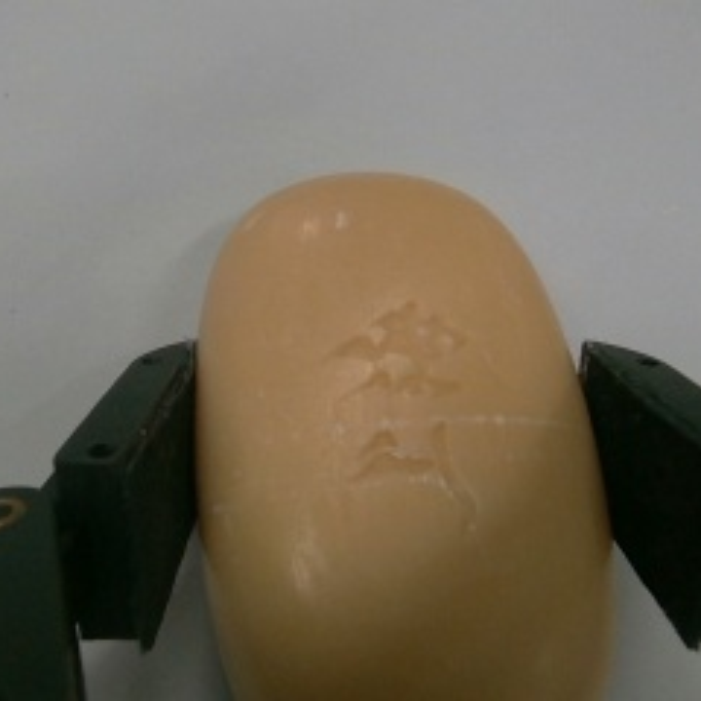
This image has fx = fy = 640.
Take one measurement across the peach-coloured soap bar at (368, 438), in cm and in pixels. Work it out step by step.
Actual size ≈ 5.2 cm
Edges: (200, 438), (591, 438)
Apparent size = 591 - 200 = 391 px
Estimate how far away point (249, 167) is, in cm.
13.0
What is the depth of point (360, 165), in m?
0.13
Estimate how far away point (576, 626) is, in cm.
7.6
